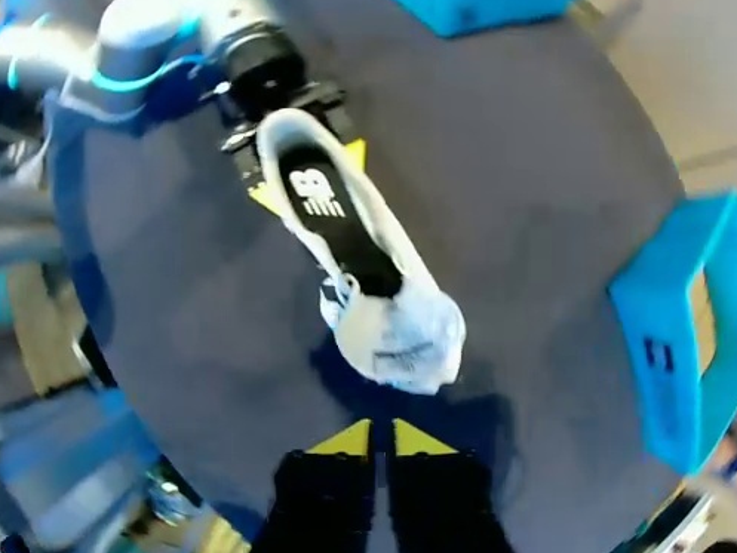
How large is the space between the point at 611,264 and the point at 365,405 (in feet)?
1.25

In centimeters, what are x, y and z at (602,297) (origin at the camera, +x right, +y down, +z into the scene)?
(31.7, 2.0, 33.7)

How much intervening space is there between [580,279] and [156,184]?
56.2 centimetres

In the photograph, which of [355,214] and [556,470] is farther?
[556,470]

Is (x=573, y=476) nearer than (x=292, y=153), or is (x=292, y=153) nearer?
(x=292, y=153)

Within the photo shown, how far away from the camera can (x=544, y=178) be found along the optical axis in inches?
13.24

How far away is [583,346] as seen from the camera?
0.34 metres

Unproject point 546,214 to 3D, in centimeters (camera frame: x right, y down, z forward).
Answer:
(21.7, -8.2, 33.6)

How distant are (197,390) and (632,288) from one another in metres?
0.56

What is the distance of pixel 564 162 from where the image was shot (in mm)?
337

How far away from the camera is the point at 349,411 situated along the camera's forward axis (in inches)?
12.93

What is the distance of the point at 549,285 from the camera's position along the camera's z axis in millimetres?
335

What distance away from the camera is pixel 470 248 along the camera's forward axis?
33.4 cm

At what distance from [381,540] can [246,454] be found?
231 millimetres

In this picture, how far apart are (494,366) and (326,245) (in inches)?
9.19

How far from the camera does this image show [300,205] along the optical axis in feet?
0.95

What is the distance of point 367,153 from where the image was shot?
1.089 ft

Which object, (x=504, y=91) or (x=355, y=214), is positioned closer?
(x=355, y=214)

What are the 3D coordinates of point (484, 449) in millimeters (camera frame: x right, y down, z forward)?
(146, 218, 332)

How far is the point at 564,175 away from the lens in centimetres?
33.7

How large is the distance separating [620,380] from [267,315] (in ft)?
1.65
